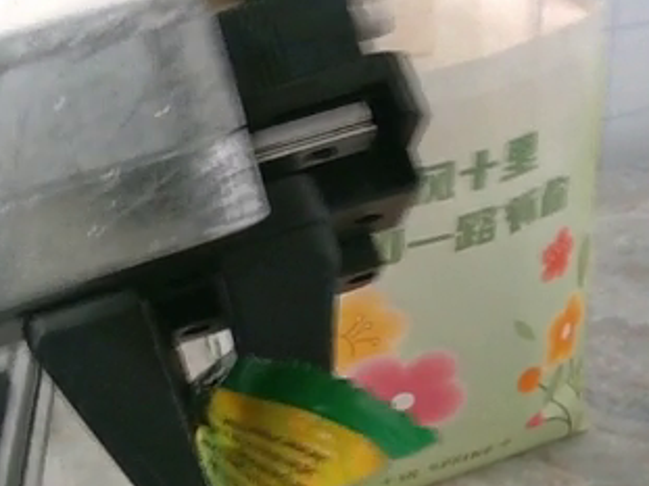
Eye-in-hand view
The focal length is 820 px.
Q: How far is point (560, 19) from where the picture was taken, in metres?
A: About 0.367 m
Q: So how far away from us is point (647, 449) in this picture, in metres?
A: About 0.485 m
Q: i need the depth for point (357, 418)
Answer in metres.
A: About 0.112 m
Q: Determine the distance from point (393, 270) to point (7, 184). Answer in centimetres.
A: About 30.5 cm
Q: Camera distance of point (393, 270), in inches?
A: About 14.6 in
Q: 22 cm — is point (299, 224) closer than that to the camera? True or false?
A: True
